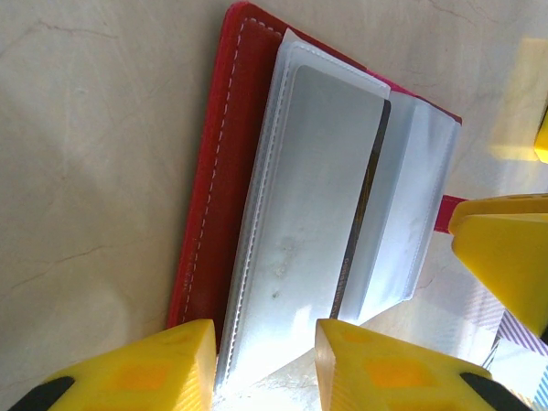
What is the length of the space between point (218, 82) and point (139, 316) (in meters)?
0.057

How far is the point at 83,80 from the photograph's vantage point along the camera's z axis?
2.43 inches

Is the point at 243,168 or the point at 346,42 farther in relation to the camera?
the point at 346,42

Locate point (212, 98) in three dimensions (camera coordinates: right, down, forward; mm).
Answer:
(-13, -23, 78)

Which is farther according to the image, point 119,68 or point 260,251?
point 260,251

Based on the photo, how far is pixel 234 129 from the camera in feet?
0.268

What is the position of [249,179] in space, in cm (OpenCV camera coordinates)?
(-0.6, -0.6, 8.9)

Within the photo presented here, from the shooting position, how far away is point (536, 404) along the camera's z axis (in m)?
0.658

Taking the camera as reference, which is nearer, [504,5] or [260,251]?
[260,251]

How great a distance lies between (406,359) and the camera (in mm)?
70

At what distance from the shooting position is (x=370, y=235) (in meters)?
0.140

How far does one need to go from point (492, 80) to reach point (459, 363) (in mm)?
216

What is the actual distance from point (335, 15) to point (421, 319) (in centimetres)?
22.5

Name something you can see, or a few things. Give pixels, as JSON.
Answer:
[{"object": "clear plastic sleeve", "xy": [308, 229]}]

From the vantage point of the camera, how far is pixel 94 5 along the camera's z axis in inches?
2.35

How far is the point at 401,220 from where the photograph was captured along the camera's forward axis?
15.4cm

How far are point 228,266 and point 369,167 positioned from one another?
0.197ft

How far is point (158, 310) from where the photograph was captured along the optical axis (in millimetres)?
88
